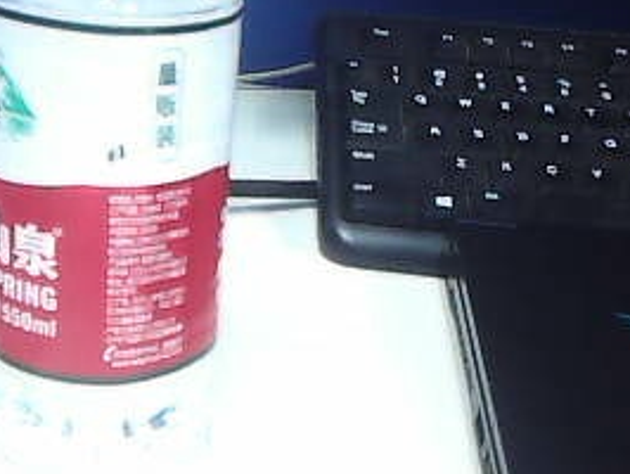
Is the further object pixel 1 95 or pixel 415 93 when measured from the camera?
pixel 415 93

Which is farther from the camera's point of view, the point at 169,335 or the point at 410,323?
the point at 410,323

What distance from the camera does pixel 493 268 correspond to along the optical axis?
360 millimetres

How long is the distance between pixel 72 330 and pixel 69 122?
0.176ft

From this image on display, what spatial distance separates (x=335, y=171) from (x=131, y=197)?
0.198 meters

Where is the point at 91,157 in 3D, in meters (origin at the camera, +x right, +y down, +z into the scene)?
(-0.049, -0.017, 0.235)

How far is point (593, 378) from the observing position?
0.307m

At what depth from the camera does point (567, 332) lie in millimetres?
328

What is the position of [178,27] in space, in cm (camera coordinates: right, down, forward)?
(-2.9, -4.5, 22.8)

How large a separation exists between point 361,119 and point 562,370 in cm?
17.6

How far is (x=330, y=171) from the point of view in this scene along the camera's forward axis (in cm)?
43.5

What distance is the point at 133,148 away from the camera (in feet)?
0.780

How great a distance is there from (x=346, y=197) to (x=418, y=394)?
4.30 inches

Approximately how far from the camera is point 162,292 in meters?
0.259

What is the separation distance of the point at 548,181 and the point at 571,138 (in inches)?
1.22

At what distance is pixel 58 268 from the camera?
0.815 ft

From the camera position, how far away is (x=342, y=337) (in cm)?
36.0

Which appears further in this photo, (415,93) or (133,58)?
(415,93)

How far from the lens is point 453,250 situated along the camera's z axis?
389mm

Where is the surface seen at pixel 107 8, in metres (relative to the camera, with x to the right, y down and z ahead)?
(-0.043, -0.047, 0.220)

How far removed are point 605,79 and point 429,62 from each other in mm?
80
